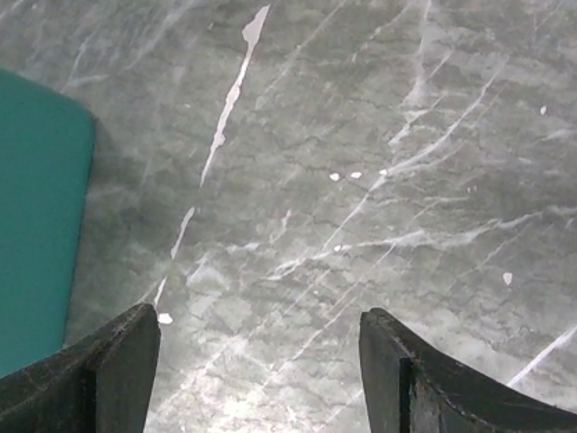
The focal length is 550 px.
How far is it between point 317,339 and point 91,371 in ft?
0.606

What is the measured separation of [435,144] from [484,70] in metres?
0.039

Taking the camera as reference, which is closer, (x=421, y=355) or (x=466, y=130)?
(x=421, y=355)

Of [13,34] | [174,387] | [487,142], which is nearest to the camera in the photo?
[487,142]

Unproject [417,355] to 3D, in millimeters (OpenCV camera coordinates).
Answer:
(24, 26, 102)

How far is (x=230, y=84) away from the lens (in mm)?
298

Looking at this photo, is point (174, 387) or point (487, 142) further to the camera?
point (174, 387)

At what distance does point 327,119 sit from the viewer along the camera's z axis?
27.8 cm

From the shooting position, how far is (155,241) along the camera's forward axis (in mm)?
306

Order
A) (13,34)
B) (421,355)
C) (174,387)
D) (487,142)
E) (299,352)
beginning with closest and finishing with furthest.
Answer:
(421,355) → (487,142) → (299,352) → (174,387) → (13,34)

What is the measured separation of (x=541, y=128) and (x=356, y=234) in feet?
0.310

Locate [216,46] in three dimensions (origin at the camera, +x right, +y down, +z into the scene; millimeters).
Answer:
(-39, -92, 302)

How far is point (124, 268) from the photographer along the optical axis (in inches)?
12.24

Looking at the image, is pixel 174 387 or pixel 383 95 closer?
pixel 383 95

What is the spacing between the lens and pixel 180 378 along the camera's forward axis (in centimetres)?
29.4

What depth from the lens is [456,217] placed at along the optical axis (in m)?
0.253

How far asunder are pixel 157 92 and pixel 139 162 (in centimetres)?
4.1

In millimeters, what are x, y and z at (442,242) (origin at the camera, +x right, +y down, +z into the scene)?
(71, 12, 254)

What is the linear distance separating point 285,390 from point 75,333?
135 mm

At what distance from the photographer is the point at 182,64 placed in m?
0.309

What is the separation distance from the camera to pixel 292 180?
0.281 m

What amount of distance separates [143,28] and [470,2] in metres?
0.178

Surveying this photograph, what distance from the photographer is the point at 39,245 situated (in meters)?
0.286
